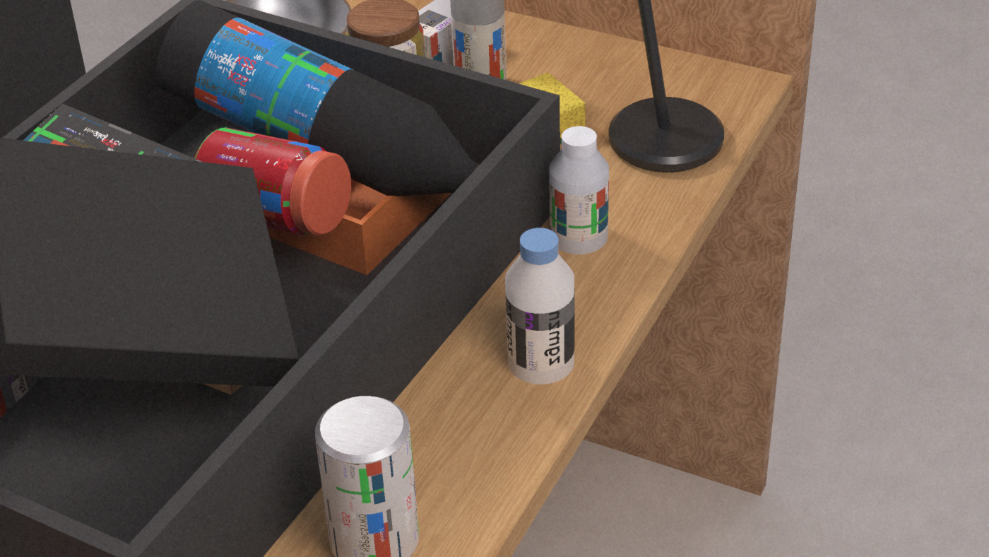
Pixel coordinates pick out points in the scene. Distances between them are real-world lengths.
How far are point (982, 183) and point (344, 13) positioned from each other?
3.992 feet

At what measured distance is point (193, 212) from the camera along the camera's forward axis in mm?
1332

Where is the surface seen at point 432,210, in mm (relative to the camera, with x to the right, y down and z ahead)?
(-57, -62, 1567)

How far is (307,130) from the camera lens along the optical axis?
1477 mm

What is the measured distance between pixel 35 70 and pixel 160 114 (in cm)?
56.1

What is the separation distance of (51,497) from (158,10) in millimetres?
1877

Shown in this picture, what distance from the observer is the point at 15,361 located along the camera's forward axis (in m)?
1.197

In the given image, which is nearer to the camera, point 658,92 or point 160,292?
point 160,292

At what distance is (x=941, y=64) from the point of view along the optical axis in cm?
284.2

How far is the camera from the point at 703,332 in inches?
78.49

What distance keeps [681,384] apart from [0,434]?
0.933 m

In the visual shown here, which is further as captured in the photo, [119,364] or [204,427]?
[204,427]

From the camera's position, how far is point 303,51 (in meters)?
1.500

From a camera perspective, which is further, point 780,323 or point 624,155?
point 780,323

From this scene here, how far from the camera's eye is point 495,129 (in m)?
1.544

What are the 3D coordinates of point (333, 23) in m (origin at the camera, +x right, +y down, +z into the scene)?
(-0.169, -0.266, 1.790)

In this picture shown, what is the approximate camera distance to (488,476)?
1315 millimetres
